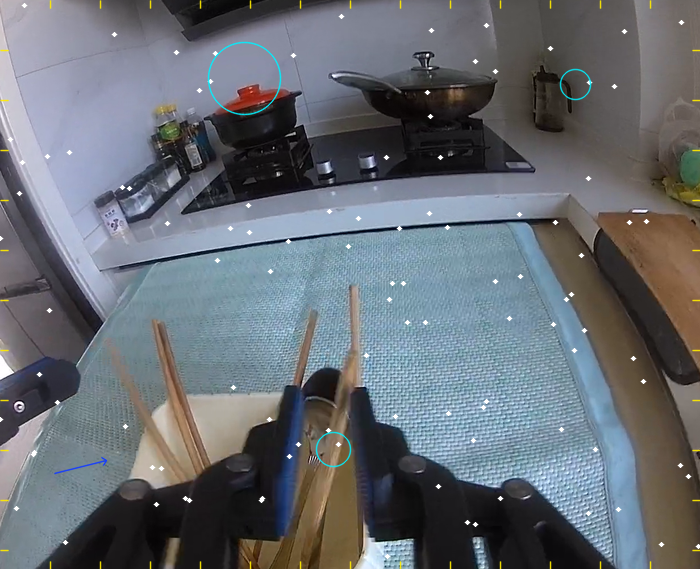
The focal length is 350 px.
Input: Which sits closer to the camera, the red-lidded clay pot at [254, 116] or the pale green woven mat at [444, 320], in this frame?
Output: Depth-wise, of the red-lidded clay pot at [254, 116] and the pale green woven mat at [444, 320], the nearer is the pale green woven mat.
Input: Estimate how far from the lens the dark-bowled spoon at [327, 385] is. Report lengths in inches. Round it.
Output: The camera's distance to the dark-bowled spoon at [327, 385] comes out to 8 inches.
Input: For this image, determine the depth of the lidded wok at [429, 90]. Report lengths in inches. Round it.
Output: In this image, the depth of the lidded wok at [429, 90] is roughly 23 inches.
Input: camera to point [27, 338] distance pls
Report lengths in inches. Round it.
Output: Point [27, 338] appears at a camera distance of 35 inches.
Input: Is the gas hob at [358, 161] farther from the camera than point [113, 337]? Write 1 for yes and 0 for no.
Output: 1
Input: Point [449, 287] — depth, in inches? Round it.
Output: Point [449, 287] has a depth from the camera of 18 inches.
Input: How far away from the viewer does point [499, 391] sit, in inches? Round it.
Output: The camera's distance to point [499, 391] comes out to 13 inches.
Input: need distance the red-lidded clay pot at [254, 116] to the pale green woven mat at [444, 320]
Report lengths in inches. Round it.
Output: distance from the red-lidded clay pot at [254, 116] to the pale green woven mat at [444, 320] is roughly 24 inches
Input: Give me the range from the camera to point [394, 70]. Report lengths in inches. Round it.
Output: Point [394, 70] is at a depth of 35 inches.
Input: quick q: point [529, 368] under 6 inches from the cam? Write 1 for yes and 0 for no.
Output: 0
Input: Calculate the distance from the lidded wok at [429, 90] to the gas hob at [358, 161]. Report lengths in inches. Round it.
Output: The estimated distance from the gas hob at [358, 161] to the lidded wok at [429, 90] is 8 inches.
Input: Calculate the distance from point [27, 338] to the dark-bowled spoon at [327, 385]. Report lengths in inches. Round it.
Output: The dark-bowled spoon at [327, 385] lies at a distance from point [27, 338] of about 55 inches.
